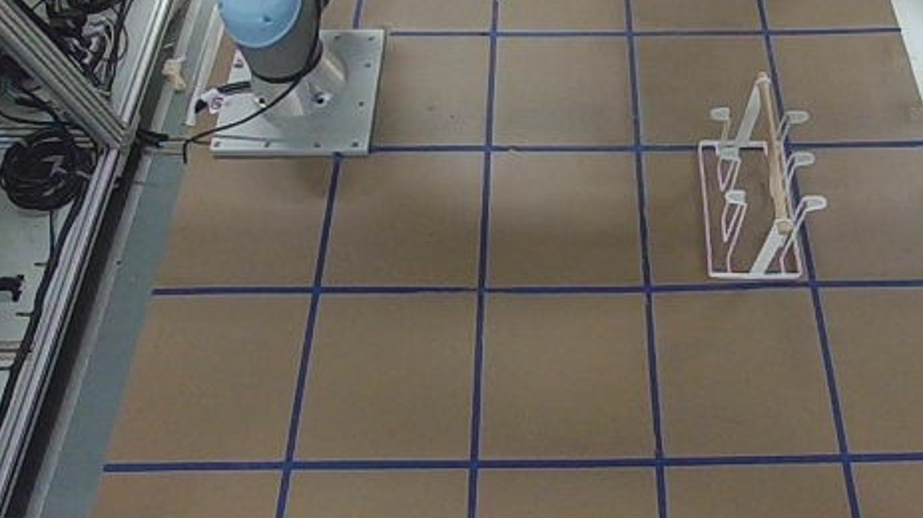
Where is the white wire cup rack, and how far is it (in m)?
(754, 214), 1.113 m
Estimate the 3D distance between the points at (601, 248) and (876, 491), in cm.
47.5
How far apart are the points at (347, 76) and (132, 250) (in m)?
1.166
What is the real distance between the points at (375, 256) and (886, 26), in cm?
95.6
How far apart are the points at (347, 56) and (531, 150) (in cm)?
35.8
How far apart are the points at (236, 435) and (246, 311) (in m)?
0.173
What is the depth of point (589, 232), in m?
1.108
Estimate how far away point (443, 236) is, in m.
1.106
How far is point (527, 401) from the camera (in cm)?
98.4
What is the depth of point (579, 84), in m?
1.244
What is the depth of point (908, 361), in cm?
100.3
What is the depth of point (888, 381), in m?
0.990
